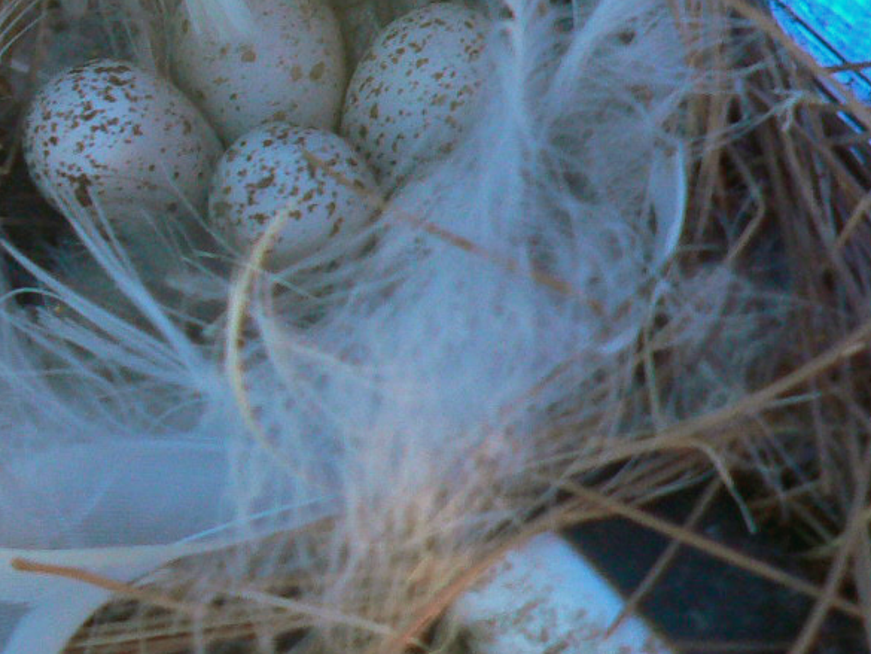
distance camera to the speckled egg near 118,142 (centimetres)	18.7
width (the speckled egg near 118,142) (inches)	0.5
